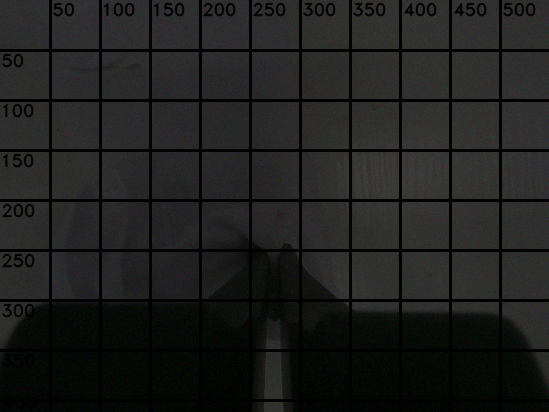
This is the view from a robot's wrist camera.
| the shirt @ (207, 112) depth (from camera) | 22 centimeters |
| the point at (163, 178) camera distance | 23 centimeters |
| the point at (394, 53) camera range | 22 centimeters |
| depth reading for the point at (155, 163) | 23 centimeters |
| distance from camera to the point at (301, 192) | 22 centimeters |
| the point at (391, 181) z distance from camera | 23 centimeters |
